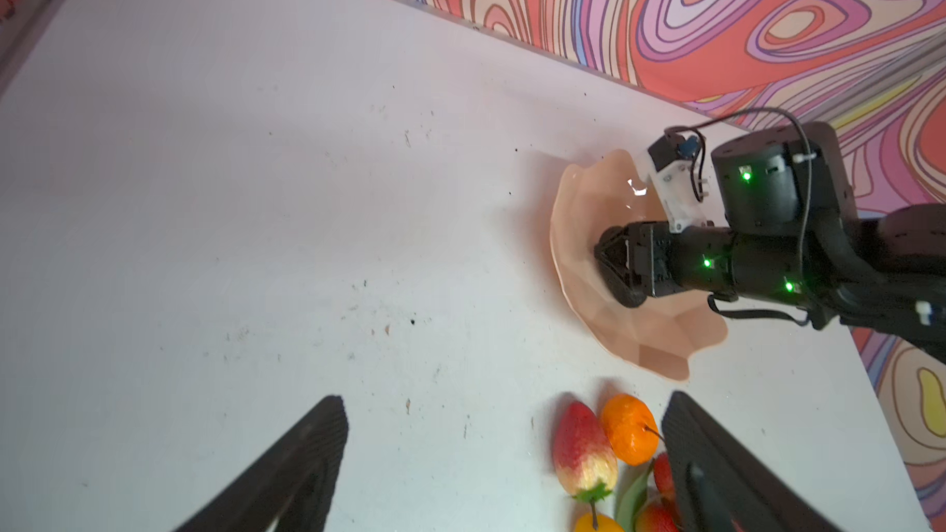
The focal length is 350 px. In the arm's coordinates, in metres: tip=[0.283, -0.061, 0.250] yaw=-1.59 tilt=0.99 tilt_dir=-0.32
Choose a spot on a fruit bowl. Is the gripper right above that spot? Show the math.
Fruit bowl: pixel (654, 333)
Where the gripper would land: (376, 410)
Gap right in the image ≈ 0.298 m
Gap up in the image ≈ 0.071 m
Image right, in the arm's axes = (cos(yaw), sin(yaw)) = (cos(-1.59), sin(-1.59)) = (-0.019, -1.000)
Image up, in the arm's axes = (-sin(yaw), cos(yaw)) = (1.000, -0.019)
Move = gap right * image right + gap up * image up = 0.298 * (-0.019, -1.000) + 0.071 * (1.000, -0.019) = (0.065, -0.299) m
New position = tip + move = (0.283, -0.061) + (0.065, -0.299) = (0.348, -0.360) m
Distance to move = sqrt(0.065^2 + (-0.299)^2) = 0.306 m
Lined up (within 0.02 m)? 0.306 >= 0.02, so no
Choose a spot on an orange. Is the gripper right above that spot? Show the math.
Orange: pixel (627, 420)
Where the gripper would land: (376, 410)
Gap right in the image ≈ 0.229 m
Gap up in the image ≈ -0.011 m
Image right, in the arm's axes = (cos(yaw), sin(yaw)) = (cos(-1.59), sin(-1.59)) = (-0.019, -1.000)
Image up, in the arm's axes = (-sin(yaw), cos(yaw)) = (1.000, -0.019)
Move = gap right * image right + gap up * image up = 0.229 * (-0.019, -1.000) + (-0.011) * (1.000, -0.019) = (-0.015, -0.229) m
New position = tip + move = (0.283, -0.061) + (-0.015, -0.229) = (0.268, -0.290) m
Distance to move = sqrt((-0.015)^2 + (-0.229)^2) = 0.229 m
Lined up (within 0.02 m)? 0.229 >= 0.02, so no
